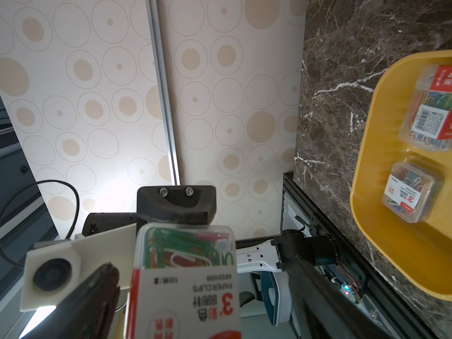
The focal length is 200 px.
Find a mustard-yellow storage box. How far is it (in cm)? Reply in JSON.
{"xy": [415, 260], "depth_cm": 26.3}
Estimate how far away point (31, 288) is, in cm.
13.1
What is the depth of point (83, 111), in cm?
65.7
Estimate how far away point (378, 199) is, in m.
0.33
